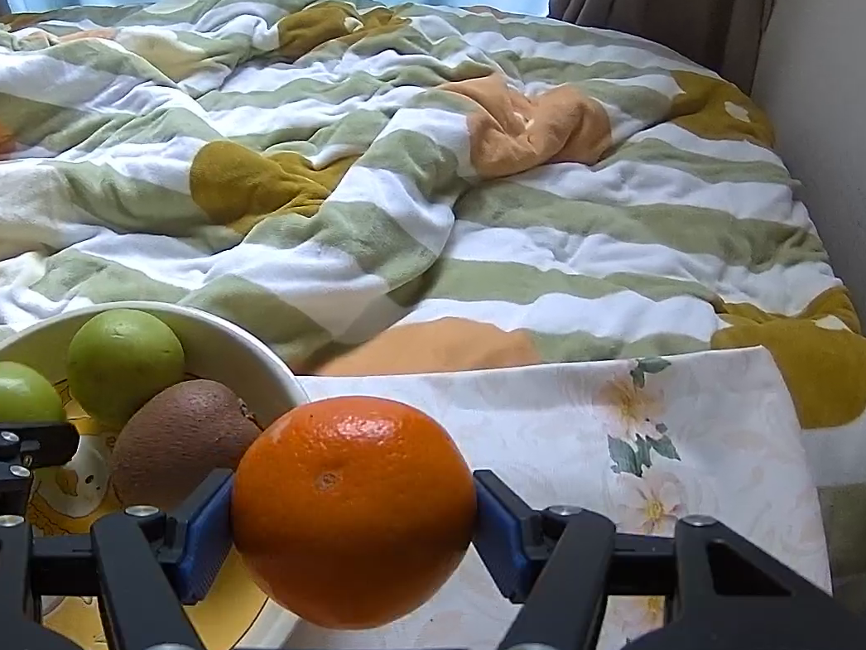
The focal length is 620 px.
How wide should I open the fingers to get around the orange at 351,500? Use centimetres. Just the number.
Answer: 4.8
The orange at 351,500 and the small green fruit at 126,354: distance? Use centimetres. Just the number.
Answer: 15.6
Let me know the depth of the small green fruit at 126,354. Use centimetres. Just the number.
Answer: 23.6
Give me the range from the camera to the bowl at 71,497. Use centimetres. Just the number.
Answer: 24.1
How far back from the lens is the orange at 351,500? Use centimetres. Just the number.
Answer: 11.0
